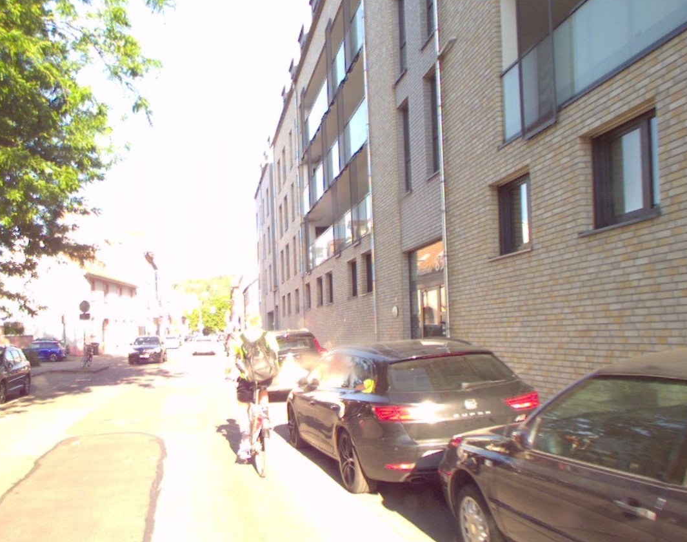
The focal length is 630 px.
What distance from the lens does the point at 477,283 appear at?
40.6 feet

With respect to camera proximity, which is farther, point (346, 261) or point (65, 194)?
point (346, 261)

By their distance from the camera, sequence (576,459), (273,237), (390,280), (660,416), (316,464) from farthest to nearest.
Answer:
(273,237), (390,280), (316,464), (576,459), (660,416)

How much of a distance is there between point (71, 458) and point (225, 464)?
198cm

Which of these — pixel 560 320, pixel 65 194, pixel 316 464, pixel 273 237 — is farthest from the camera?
pixel 273 237

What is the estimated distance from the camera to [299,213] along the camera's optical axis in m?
32.3

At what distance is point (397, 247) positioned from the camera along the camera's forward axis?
55.7 feet

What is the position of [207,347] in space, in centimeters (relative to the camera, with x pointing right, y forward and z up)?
(-1004, 4465, -551)

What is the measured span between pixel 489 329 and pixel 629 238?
150 inches

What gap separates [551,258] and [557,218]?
560 mm

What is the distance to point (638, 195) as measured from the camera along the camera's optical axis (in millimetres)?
8754

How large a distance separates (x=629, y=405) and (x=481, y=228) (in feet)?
29.9

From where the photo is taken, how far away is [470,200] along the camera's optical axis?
12.7 metres

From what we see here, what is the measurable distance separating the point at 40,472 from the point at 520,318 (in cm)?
763

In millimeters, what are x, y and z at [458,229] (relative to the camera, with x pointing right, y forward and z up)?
(2012, 13164, 745)

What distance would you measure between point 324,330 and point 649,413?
2413 centimetres

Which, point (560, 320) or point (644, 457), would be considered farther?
point (560, 320)

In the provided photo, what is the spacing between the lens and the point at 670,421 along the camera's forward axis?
2889 mm

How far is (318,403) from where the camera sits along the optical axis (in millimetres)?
7335

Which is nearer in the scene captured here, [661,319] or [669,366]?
[669,366]

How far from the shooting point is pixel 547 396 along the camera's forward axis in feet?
12.4

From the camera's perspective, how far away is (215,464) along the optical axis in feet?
23.2

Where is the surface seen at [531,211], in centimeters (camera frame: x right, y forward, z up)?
(259, 1049, 81)
